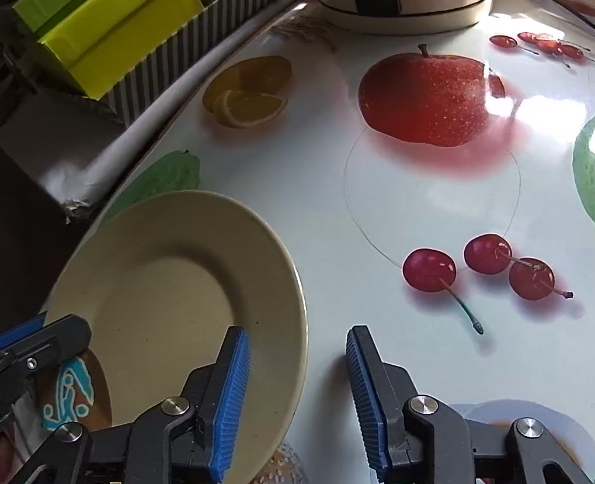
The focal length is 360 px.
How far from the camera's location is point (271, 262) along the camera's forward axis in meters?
0.134

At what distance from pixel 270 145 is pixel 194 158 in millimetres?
49

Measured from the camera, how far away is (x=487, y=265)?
0.124 metres

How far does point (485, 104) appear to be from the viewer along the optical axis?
0.523 ft

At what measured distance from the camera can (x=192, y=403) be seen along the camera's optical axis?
0.261 feet

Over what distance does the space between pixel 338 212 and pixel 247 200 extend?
0.047 m

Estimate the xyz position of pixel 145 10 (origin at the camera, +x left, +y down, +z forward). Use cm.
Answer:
(13.4, -20.6, 25.0)

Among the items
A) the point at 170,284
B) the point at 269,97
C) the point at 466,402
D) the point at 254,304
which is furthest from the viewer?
the point at 269,97

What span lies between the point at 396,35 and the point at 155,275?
8.27 inches

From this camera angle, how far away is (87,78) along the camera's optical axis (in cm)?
24.7

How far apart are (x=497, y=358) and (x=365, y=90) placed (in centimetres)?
15.3

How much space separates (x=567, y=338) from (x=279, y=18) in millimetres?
304

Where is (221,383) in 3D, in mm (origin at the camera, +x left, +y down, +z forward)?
(20, 37, 87)

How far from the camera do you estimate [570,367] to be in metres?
0.096

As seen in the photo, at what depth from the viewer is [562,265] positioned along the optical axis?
11.3 centimetres

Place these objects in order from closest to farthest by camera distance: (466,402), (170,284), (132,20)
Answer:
(466,402) < (170,284) < (132,20)

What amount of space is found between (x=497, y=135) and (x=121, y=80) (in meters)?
0.258

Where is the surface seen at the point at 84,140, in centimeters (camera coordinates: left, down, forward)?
(19.7, -9.4, 28.1)

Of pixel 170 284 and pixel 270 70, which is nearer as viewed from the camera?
pixel 170 284

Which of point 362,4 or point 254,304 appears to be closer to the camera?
point 254,304

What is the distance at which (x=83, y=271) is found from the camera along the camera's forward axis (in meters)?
0.169

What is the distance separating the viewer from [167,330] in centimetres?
14.6

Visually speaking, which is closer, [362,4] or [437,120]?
[437,120]
